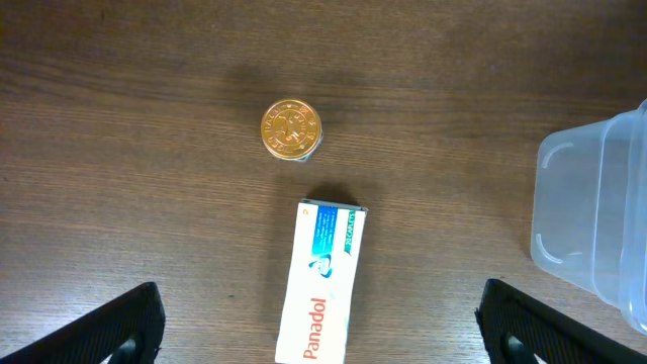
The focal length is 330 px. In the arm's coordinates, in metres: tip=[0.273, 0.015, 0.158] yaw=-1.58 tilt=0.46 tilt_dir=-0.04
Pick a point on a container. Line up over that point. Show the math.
Container: pixel (589, 216)
Where the gripper would land: (320, 232)
Gap right in the picture ~ 0.164 m
Gap up in the picture ~ 0.017 m
Picture right, in the arm's axes = (cos(yaw), sin(yaw)) = (cos(-1.58), sin(-1.58)) = (-0.009, -1.000)
Picture up, in the arm's axes = (-sin(yaw), cos(yaw)) = (1.000, -0.009)
Move = gap right * picture right + gap up * picture up = 0.164 * (-0.009, -1.000) + 0.017 * (1.000, -0.009) = (0.016, -0.164) m
Goal = tip + move = (0.273, 0.015) + (0.016, -0.164) = (0.289, -0.149) m
Length of the move = sqrt(0.016**2 + (-0.164)**2) = 0.165 m
Lined up to begin with (within 0.02 m)? 0.165 >= 0.02, so no
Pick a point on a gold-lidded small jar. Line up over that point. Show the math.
Gold-lidded small jar: pixel (290, 124)
Where the gripper would land: (320, 232)
Gap right in the picture ~ -0.020 m
Gap up in the picture ~ 0.072 m
Picture right, in the arm's axes = (cos(yaw), sin(yaw)) = (cos(-1.58), sin(-1.58)) = (-0.009, -1.000)
Picture up, in the arm's axes = (-sin(yaw), cos(yaw)) = (1.000, -0.009)
Move = gap right * picture right + gap up * picture up = -0.020 * (-0.009, -1.000) + 0.072 * (1.000, -0.009) = (0.072, 0.019) m
Goal = tip + move = (0.273, 0.015) + (0.072, 0.019) = (0.345, 0.034) m
Length of the move = sqrt(0.072**2 + 0.019**2) = 0.074 m
Lined up to begin with (within 0.02 m)? 0.074 >= 0.02, so no
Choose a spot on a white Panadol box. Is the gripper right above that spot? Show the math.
White Panadol box: pixel (313, 333)
Where the gripper would land: (320, 232)
Gap right in the picture ~ -0.003 m
Gap up in the picture ~ -0.071 m
Picture right, in the arm's axes = (cos(yaw), sin(yaw)) = (cos(-1.58), sin(-1.58)) = (-0.009, -1.000)
Picture up, in the arm's axes = (-sin(yaw), cos(yaw)) = (1.000, -0.009)
Move = gap right * picture right + gap up * picture up = -0.003 * (-0.009, -1.000) + (-0.071) * (1.000, -0.009) = (-0.071, 0.004) m
Goal = tip + move = (0.273, 0.015) + (-0.071, 0.004) = (0.202, 0.019) m
Length of the move = sqrt((-0.071)**2 + 0.004**2) = 0.071 m
Lined up (within 0.02 m)? 0.071 >= 0.02, so no
